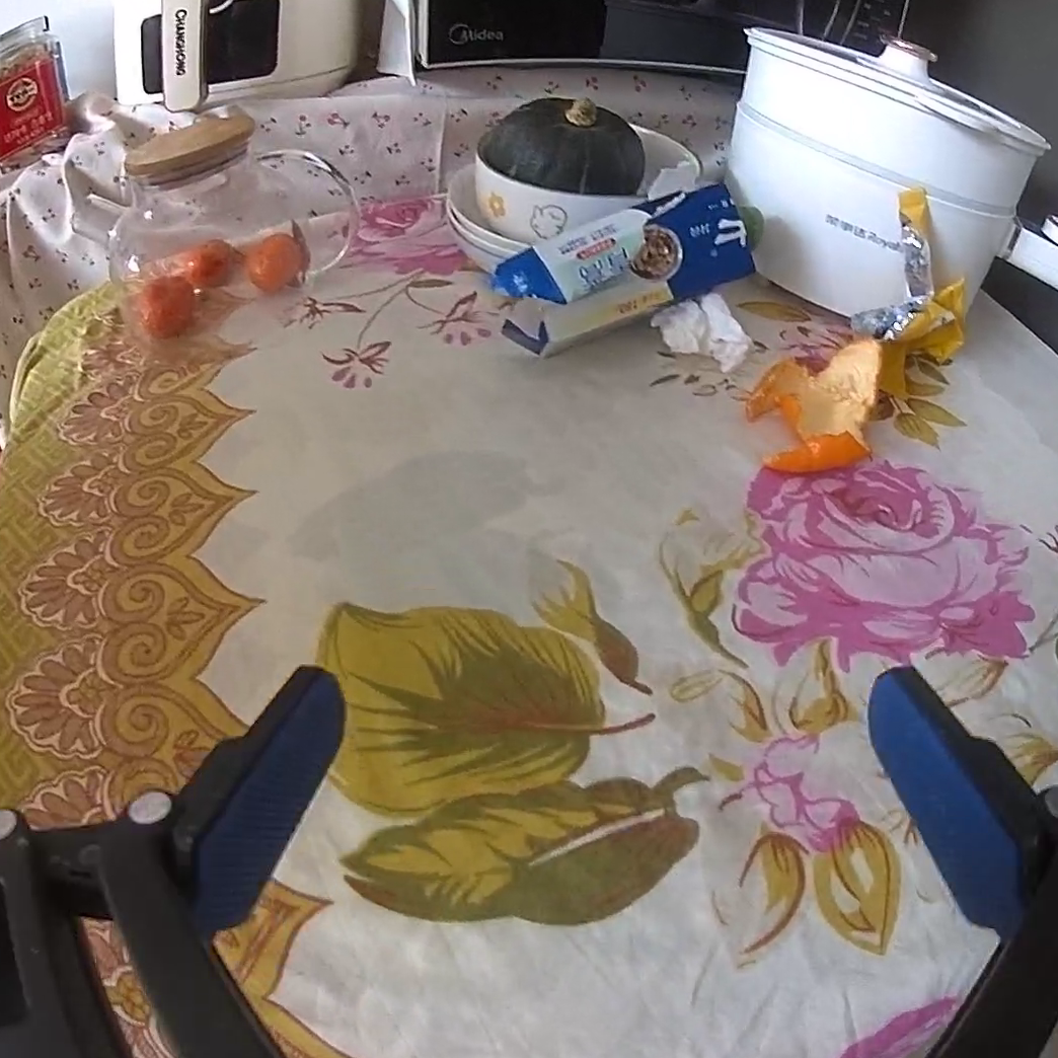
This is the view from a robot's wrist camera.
In this photo, the way the yellow wrapper must go, left or right, to reach the blue-and-white packet is left.
Horizontal move in the image needed to bring the crumpled white tissue to the yellow wrapper: right.
In the photo, the orange peel appears, relative to the dark squash, more to the right.
